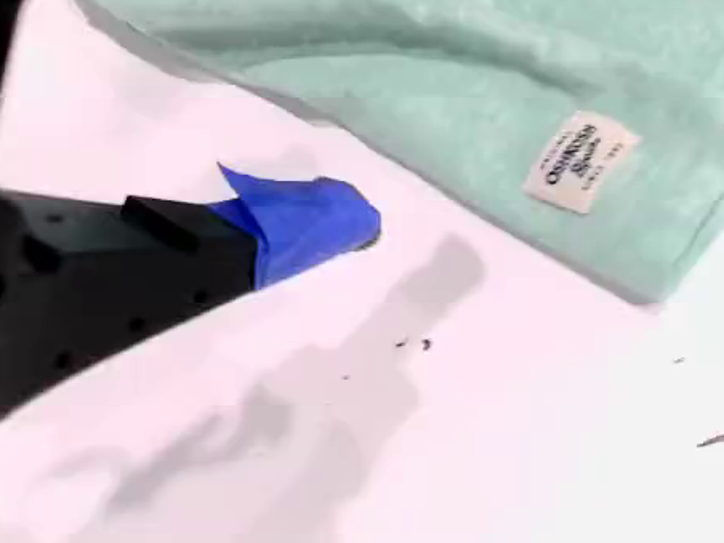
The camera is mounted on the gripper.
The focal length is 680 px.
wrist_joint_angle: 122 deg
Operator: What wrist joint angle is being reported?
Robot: The wrist joint angle is reported as 122 degrees.
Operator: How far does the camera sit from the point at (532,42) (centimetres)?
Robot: 18.0 cm
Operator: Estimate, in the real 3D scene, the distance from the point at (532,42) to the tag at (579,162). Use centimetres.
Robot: 4.0 cm
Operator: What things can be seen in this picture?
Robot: There is a pale green cloth with a white label, a black gripper finger with a blue covering on its tip, and a white surface with some dark specks and shadows.
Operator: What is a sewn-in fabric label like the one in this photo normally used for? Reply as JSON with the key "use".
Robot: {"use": "showing the brand or product information"}
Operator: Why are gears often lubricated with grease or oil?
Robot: Lubrication reduces friction and wear between the gear teeth.
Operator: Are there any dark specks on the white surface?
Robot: Yes, a few.
